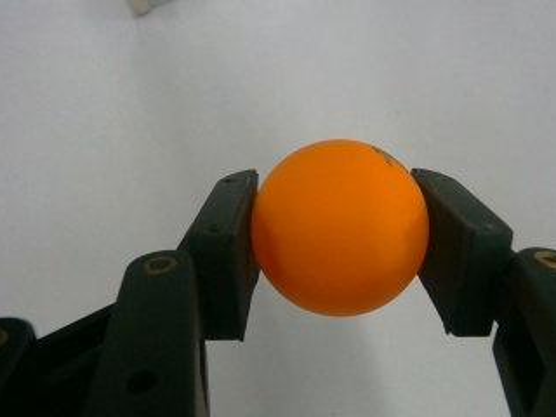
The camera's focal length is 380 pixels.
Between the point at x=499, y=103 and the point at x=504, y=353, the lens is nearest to the point at x=504, y=353.
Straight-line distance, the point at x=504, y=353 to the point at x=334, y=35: 19.9 cm.
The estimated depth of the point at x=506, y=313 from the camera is 7.2 cm.
